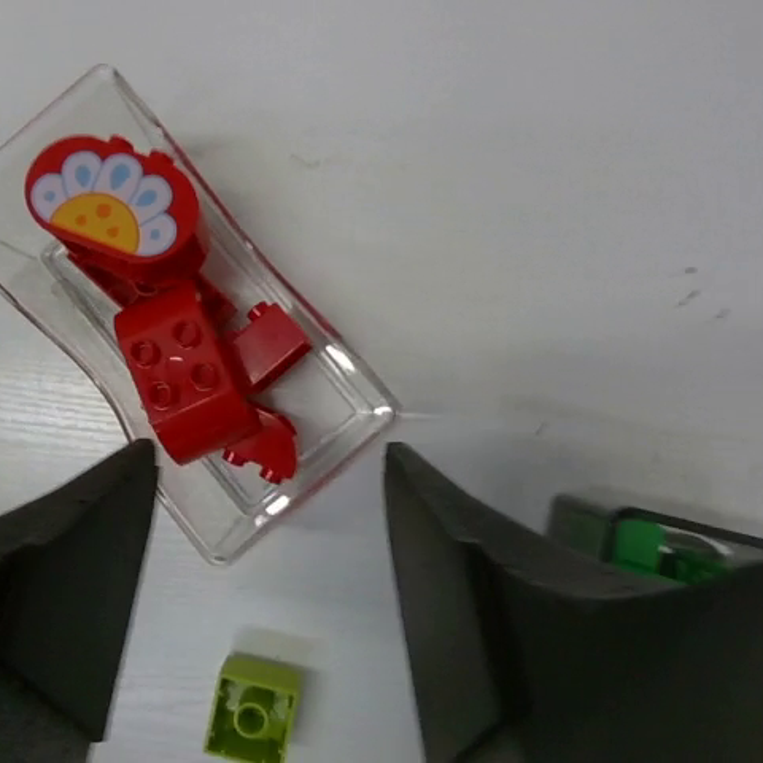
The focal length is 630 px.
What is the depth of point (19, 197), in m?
0.281
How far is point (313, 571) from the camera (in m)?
0.260
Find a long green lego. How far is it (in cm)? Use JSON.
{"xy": [255, 706], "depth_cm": 23.8}
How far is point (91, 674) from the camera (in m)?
0.103
